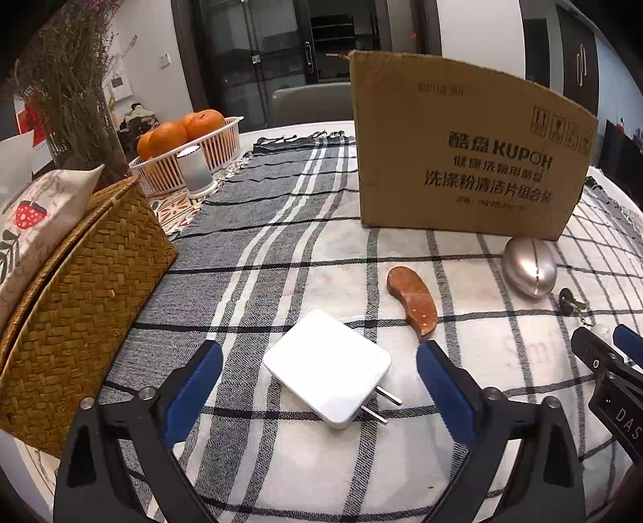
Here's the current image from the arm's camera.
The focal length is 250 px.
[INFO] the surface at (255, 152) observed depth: 427 millimetres
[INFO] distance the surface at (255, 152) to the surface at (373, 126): 348 millimetres
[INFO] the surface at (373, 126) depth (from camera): 147 millimetres
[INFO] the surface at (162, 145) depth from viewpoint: 301 millimetres
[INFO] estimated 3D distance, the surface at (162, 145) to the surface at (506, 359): 488 millimetres
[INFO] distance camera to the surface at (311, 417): 114 millimetres
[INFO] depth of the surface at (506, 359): 114 millimetres
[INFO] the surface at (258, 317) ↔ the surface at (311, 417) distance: 77 millimetres
